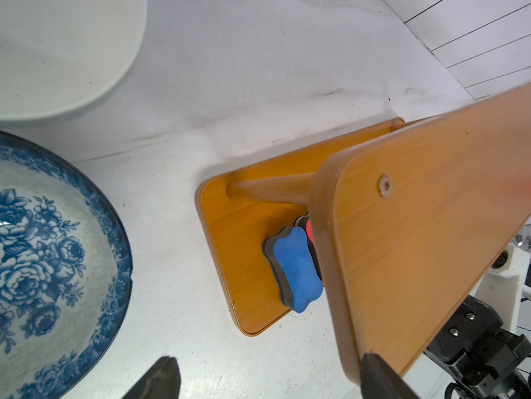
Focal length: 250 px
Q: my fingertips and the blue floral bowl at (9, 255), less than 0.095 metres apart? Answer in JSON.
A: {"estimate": false}
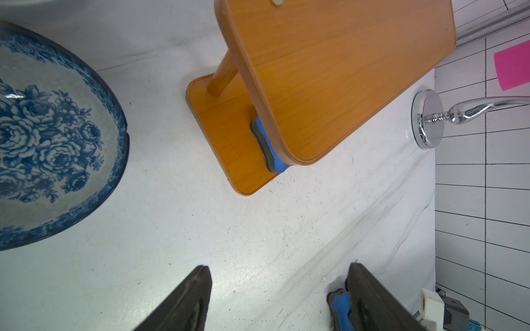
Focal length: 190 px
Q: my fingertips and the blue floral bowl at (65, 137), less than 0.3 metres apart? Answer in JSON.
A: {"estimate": true}
